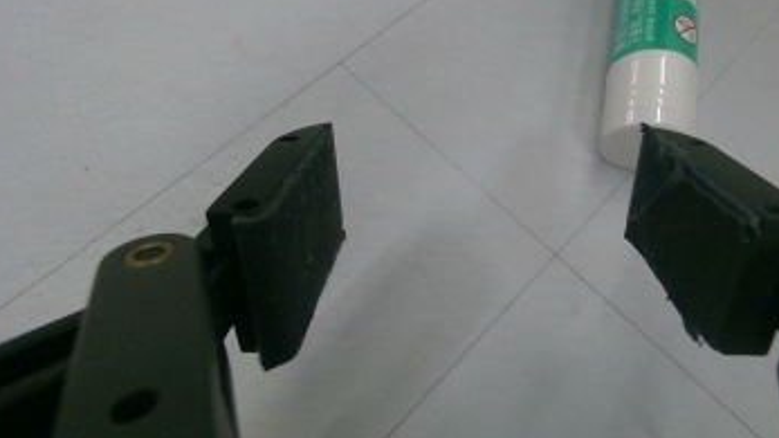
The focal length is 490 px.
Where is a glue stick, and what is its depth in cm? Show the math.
Position in the image: (654, 55)
Endpoints: (612, 48), (697, 55)
Span in pixels = √((697 − 612)² + (55 − 48)²) = 85 px
True span ≈ 2.4 cm
Depth = focal length × true span / span in pixels = 490 × 2.4 / 85 = 13.8 cm
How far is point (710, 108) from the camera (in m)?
0.159
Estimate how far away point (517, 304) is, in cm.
13.3
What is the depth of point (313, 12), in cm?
16.8
